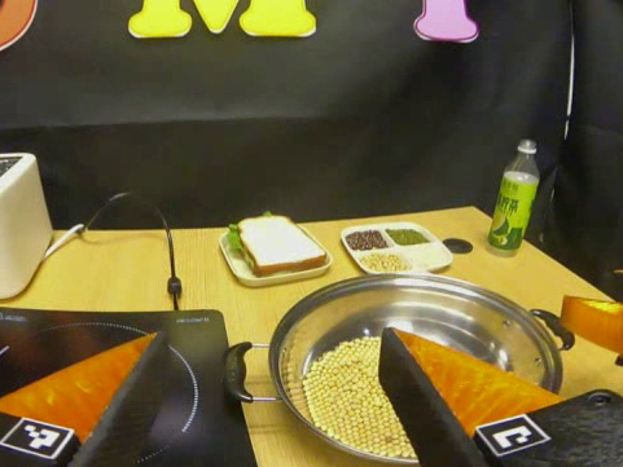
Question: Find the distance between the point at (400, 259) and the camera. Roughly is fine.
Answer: Depth: 568 mm.

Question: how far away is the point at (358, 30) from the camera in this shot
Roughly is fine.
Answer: 669 mm or so.

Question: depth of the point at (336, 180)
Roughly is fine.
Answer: 806 mm or so.

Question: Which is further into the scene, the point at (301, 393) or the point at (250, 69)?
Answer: The point at (250, 69) is further away.

